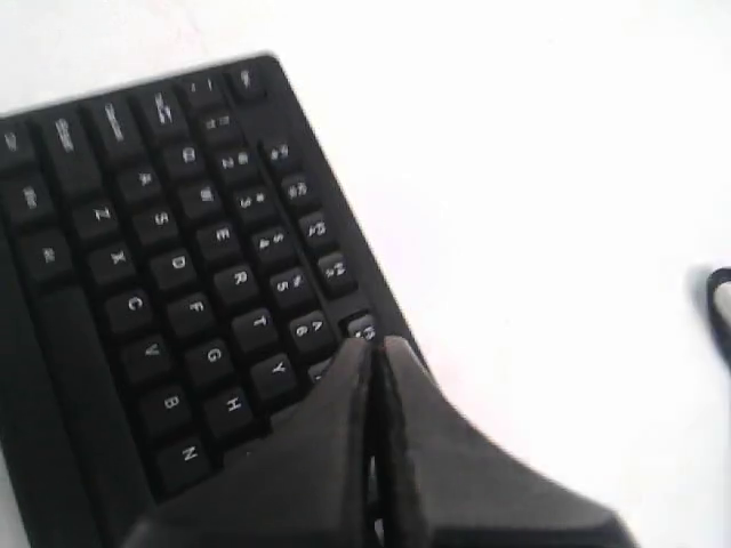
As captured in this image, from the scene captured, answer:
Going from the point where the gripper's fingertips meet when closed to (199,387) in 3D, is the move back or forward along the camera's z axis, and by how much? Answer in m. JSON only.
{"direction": "forward", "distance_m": 0.078}

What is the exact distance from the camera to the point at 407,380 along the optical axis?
9.5cm

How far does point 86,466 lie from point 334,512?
163 millimetres

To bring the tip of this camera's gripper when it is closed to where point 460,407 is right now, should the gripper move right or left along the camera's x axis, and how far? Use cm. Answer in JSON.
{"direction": "right", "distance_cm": 4.0}

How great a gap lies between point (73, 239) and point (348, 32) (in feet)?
0.567

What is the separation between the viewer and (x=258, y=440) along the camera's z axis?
0.197m

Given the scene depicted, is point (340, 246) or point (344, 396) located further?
point (340, 246)

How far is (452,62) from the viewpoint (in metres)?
0.308

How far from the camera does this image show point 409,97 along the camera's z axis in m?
0.293

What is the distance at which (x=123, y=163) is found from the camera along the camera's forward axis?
221 mm

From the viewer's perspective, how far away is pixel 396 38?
30.4 centimetres

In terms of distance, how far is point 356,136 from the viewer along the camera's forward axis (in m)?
0.276

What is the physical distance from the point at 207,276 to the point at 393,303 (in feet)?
0.240

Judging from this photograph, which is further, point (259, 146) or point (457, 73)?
point (457, 73)

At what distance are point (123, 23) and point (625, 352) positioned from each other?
0.934 ft

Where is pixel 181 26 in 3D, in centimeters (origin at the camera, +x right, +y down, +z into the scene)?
(-8.8, -10.8, 27.3)

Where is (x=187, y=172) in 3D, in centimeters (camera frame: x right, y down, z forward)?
(-7.0, -3.1, 22.4)

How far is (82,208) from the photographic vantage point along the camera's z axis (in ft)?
0.692

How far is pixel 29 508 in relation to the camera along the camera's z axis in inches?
7.14

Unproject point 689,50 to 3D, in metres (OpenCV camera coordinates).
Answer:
(0.209, -0.129, 0.366)

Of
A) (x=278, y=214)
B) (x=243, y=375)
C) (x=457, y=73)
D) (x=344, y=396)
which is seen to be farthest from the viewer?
(x=457, y=73)

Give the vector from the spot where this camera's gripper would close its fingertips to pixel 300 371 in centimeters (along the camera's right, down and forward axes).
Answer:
(-2.5, 1.1, 8.8)

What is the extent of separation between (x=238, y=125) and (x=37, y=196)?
0.080 meters

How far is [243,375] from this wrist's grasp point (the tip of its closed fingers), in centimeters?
9.6

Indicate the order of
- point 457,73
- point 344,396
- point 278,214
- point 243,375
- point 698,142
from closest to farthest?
1. point 344,396
2. point 243,375
3. point 278,214
4. point 457,73
5. point 698,142

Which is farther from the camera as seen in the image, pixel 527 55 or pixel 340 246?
pixel 527 55

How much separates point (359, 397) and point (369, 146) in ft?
0.661
